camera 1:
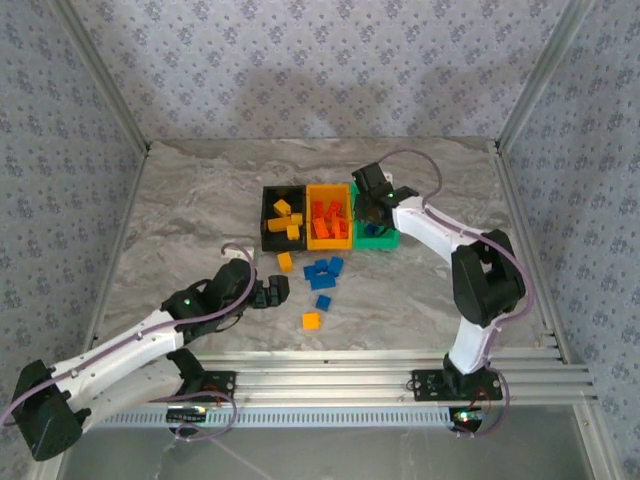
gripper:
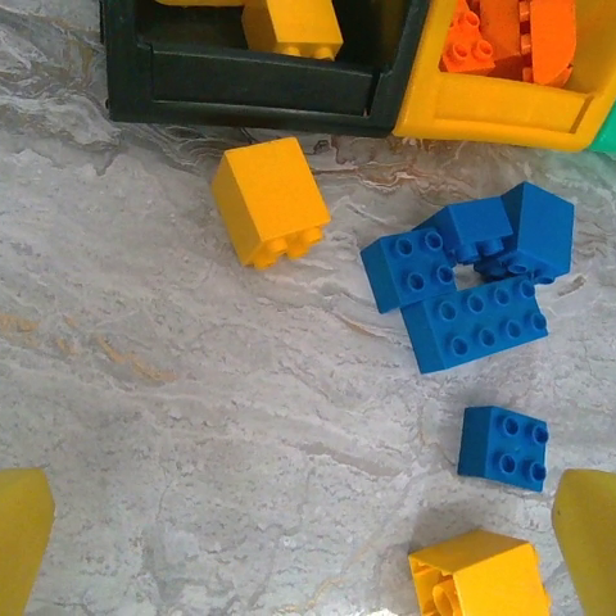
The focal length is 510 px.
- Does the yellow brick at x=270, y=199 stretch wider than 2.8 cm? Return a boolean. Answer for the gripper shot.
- True
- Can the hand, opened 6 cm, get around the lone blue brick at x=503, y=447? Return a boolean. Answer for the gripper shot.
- True
